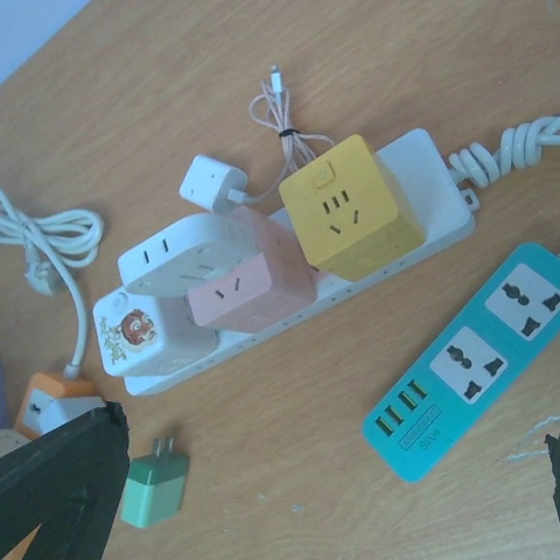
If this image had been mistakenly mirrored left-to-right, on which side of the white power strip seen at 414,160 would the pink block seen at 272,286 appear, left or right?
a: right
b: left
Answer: a: right
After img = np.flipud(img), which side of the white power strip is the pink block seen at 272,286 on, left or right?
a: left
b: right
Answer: a: left
